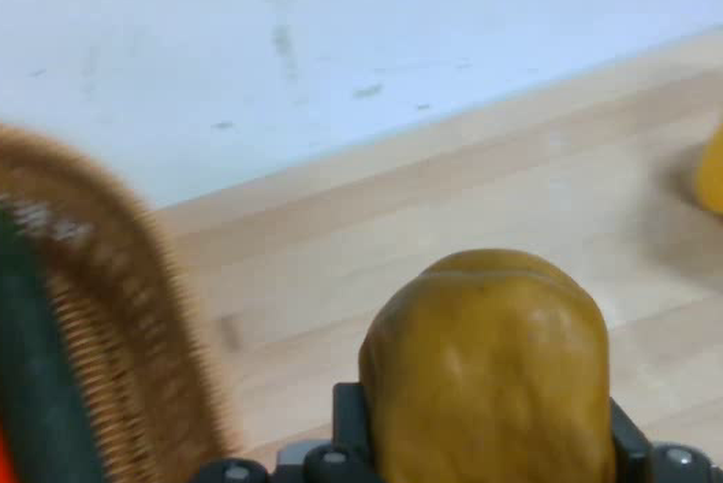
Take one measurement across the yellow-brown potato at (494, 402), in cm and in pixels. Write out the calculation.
Physical size ~ 4.3 cm
Edges: (369, 408), (608, 397)
Apparent size = sqrt((608 - 369)**2 + (408 - 397)**2) = 239 px
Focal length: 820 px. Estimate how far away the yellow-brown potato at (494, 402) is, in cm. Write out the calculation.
Depth = focal length * physical size / apparent size = 820 * 4.3 / 239 = 14.8 cm
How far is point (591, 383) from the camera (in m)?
0.147
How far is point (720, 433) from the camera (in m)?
0.395
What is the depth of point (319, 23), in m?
0.481
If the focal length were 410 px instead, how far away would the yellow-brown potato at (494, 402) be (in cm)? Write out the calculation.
Depth = focal length * physical size / apparent size = 410 * 4.3 / 239 = 7.4 cm
